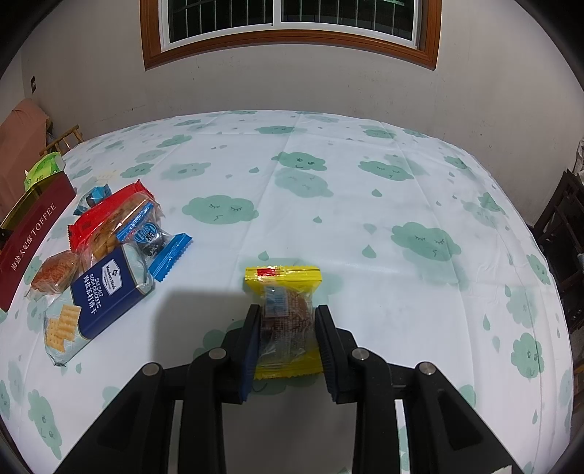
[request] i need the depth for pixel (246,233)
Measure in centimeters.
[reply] 17.2
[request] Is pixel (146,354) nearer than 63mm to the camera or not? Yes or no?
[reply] No
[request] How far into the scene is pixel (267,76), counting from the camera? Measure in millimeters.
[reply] 827
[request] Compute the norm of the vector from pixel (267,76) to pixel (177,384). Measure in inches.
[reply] 46.2
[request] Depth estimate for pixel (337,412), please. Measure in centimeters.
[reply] 9.1
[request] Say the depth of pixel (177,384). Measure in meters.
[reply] 0.062
